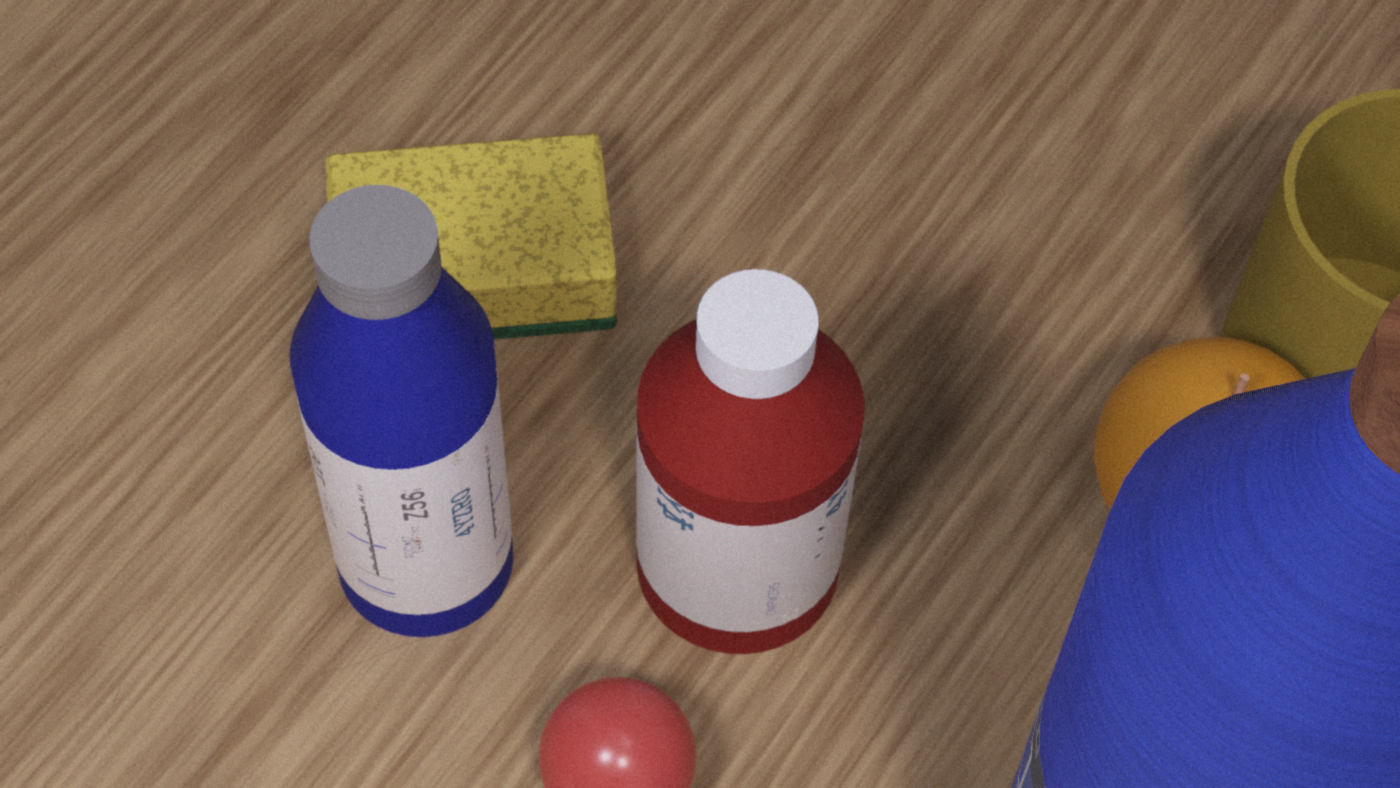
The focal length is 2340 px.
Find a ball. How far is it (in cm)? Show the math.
Pixel: (617, 738)
Endpoints: (542, 732), (692, 732)
Apparent size = 692 - 542 = 150 px
Physical size ≈ 4.0 cm
Distance from the camera = focal length · physical size / apparent size = 2340 · 4.0 / 150 = 62.4 cm
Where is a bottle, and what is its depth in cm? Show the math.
Pixel: (402, 418)
Endpoints: (305, 431), (498, 389)
Apparent size = √((498 - 305)² + (431 - 389)²) = 198 px
Physical size ≈ 5.0 cm
Distance from the camera = focal length · physical size / apparent size = 2340 · 5.0 / 198 = 59.1 cm
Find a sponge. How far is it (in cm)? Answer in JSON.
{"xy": [511, 224], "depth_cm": 71.4}
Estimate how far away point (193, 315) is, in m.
0.731
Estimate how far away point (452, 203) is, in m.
0.718
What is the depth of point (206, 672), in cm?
66.7
